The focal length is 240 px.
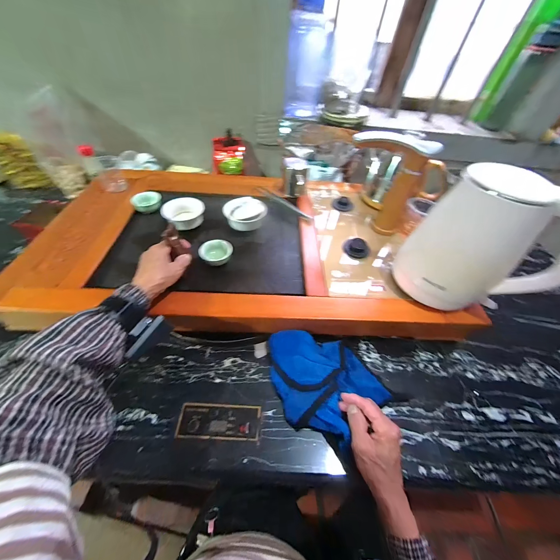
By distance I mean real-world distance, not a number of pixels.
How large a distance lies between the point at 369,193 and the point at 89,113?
87.4cm

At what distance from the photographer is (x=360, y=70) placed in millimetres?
680

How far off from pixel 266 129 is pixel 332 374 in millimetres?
705

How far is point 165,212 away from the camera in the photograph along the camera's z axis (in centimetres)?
50.6

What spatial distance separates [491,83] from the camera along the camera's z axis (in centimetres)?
73.9

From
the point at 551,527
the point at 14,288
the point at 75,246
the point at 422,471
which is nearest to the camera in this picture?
the point at 422,471

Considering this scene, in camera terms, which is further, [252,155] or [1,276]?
[252,155]

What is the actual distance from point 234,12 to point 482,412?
38.34 inches

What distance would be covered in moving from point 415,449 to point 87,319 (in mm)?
478

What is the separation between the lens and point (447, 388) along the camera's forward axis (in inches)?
16.48

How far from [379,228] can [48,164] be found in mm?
914

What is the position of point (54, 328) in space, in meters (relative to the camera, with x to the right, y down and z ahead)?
(-0.241, 0.052, 0.256)

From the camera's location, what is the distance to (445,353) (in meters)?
0.46

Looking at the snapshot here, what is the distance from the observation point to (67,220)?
0.51 metres

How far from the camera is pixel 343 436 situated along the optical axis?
0.33 meters

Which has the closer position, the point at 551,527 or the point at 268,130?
the point at 268,130

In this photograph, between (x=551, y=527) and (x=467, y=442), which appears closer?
(x=467, y=442)

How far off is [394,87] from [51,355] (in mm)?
1053

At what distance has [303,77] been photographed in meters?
0.70

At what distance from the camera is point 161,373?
400 millimetres

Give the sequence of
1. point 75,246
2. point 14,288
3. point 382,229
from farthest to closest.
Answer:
point 382,229
point 75,246
point 14,288

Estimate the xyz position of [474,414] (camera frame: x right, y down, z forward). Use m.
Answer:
(0.321, 0.221, 0.395)

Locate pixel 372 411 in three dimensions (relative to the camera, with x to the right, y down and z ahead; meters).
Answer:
(0.126, 0.179, 0.327)
